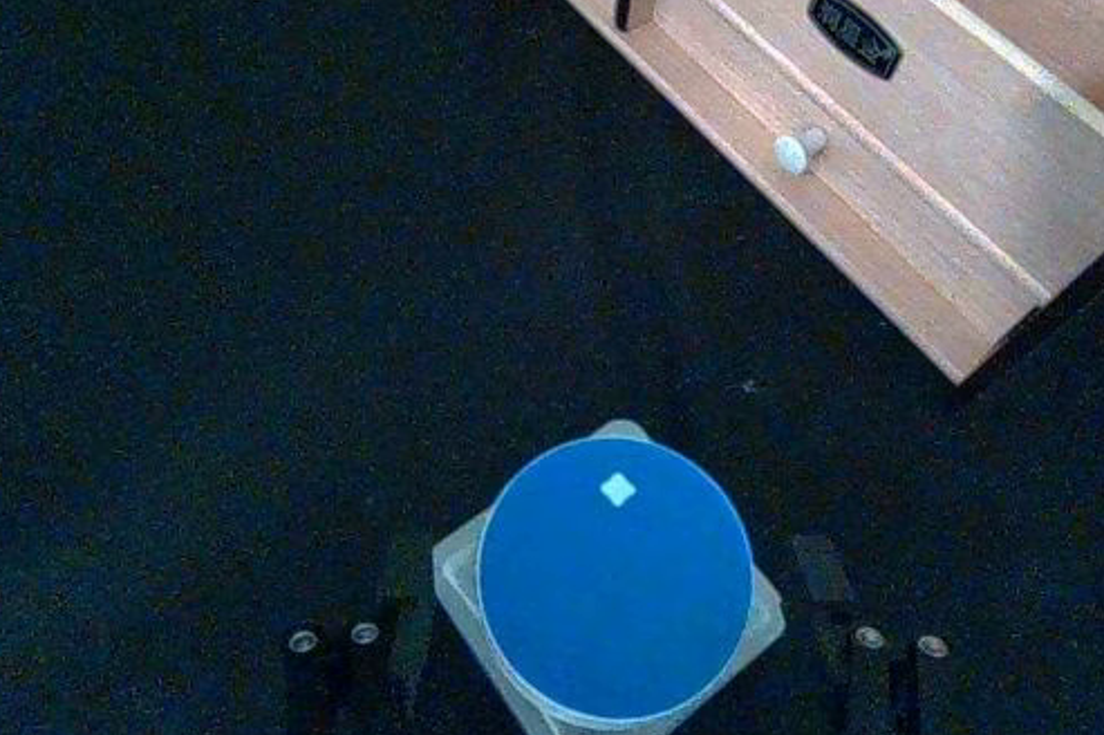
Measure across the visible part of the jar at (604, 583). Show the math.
Actual size ≈ 5.6 cm
Edges: (524, 466), (693, 714)
Size in pixels = √((693 - 524)² + (714 - 466)²) = 300 px
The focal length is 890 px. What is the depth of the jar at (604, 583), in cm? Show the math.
Distance from the camera = focal length · actual size / size in pixels = 890 · 5.6 / 300 = 16.6 cm
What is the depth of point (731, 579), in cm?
16.8
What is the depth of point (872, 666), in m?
0.130
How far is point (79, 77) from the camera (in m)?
0.297
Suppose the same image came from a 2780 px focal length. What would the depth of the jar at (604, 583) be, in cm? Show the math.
Distance from the camera = focal length · actual size / size in pixels = 2780 · 5.6 / 300 = 51.9 cm
